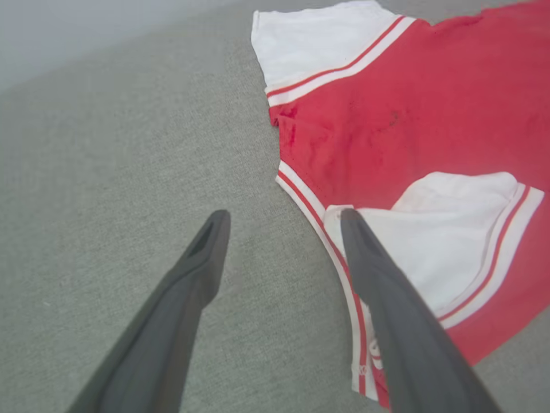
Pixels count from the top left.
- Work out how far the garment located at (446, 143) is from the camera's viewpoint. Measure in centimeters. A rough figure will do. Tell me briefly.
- The depth is 21 cm.
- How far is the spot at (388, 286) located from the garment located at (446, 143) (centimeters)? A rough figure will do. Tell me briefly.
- They're about 19 cm apart.
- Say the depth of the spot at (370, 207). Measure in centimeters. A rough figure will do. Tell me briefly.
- Somewhere near 20 cm.
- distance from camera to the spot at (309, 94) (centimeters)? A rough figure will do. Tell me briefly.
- The camera is 23 cm from the spot at (309, 94).
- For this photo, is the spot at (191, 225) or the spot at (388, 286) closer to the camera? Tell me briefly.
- The spot at (388, 286) sits closer.
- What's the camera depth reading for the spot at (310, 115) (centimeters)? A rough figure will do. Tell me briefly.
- 23 cm, roughly.
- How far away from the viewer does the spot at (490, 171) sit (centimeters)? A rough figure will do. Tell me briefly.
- 20 cm, roughly.
